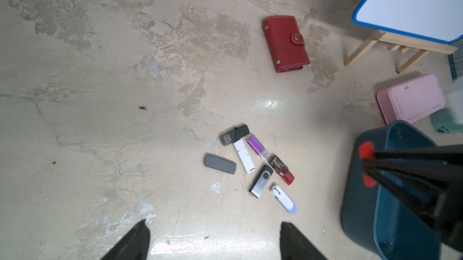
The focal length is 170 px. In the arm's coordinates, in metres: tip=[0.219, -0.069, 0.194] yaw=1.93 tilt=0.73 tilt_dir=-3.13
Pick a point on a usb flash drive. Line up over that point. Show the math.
Usb flash drive: at (240, 147)
Spot straight below the gripper: (184, 194)
Offset right in the picture: about 0.092 m
Offset up in the picture: about 0.070 m
Picture right, in the arm's axes = (cos(yaw), sin(yaw)) = (cos(1.93), sin(1.93)) = (-0.352, 0.936)
Picture up, in the arm's axes = (-sin(yaw), cos(yaw)) = (-0.936, -0.352)
Move = offset right * picture right + offset up * picture up = 0.092 * (-0.352, 0.936) + 0.070 * (-0.936, -0.352) = (-0.098, 0.061) m
Target = tip + move = (0.219, -0.069) + (-0.098, 0.061) = (0.121, -0.008) m
Length of the move = sqrt((-0.098)^2 + 0.061^2) = 0.115 m
Lined up before moving (within 0.02 m)? 0.115 >= 0.02, so no
